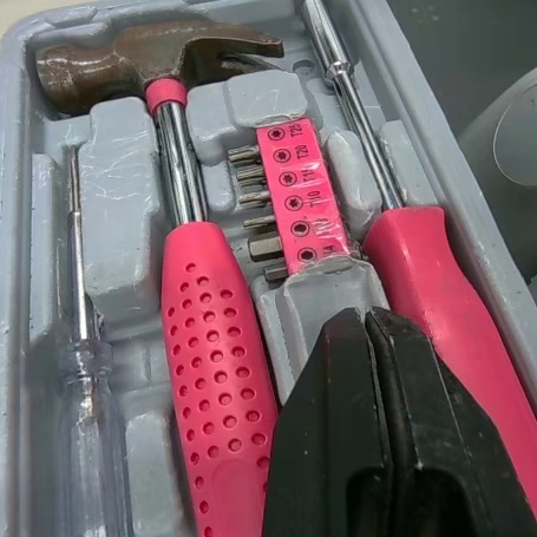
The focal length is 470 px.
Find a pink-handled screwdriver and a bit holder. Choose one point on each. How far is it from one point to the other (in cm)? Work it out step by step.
Pink-handled screwdriver: at (439, 310), depth ≈ 10.1 cm
Bit holder: at (286, 188), depth ≈ 11.9 cm
Gap in the image plane ≈ 4.6 cm
Depth gap = 11.9 - 10.1 = 1.8 cm
Total distance = sqrt(gap in the image plane^2 + depth gap^2) = sqrt(4.6^2 + 1.8^2) = 4.9 cm
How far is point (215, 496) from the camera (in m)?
0.09
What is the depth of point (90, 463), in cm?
9.7
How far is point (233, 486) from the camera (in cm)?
8.9
